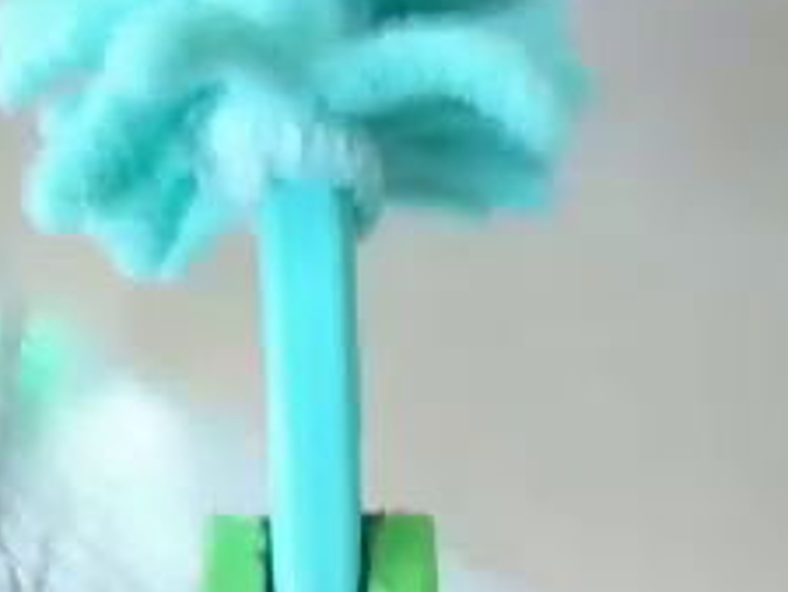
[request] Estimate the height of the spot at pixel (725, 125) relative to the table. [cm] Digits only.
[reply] 0.0
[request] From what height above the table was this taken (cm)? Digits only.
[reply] 38.5
